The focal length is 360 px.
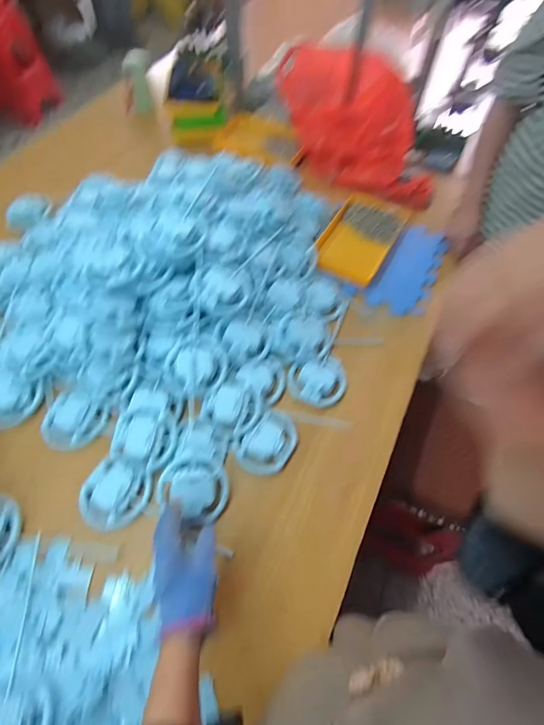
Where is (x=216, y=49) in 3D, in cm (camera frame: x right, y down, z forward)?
(-23.0, -130.5, 149.1)

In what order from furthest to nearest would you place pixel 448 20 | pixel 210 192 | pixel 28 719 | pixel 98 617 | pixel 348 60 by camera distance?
pixel 448 20, pixel 348 60, pixel 210 192, pixel 98 617, pixel 28 719

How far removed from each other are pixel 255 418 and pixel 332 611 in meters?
0.295

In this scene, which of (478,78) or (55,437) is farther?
(478,78)

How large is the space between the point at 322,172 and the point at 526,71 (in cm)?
47.8

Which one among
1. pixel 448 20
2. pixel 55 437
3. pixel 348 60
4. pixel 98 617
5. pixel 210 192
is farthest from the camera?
pixel 448 20

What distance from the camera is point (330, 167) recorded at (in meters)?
1.009

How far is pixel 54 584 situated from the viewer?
494mm

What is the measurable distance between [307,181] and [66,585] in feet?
3.562

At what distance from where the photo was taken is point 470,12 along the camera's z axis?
1.010m

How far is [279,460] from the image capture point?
582 millimetres

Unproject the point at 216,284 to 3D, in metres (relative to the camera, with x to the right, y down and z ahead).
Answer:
(-0.099, -0.138, 0.632)

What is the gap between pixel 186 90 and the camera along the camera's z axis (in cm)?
105.5

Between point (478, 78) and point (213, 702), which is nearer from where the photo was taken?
point (213, 702)

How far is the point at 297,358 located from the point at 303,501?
0.833 ft

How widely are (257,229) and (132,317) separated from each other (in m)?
0.318

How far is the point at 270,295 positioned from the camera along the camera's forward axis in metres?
0.710

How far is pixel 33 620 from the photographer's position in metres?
0.467

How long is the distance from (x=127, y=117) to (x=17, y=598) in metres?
1.351

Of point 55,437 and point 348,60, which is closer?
point 55,437

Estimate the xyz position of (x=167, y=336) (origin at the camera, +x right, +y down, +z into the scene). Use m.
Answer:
(-0.186, -0.046, 0.638)

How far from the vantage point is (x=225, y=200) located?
73.0 centimetres

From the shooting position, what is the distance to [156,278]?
64.1 centimetres
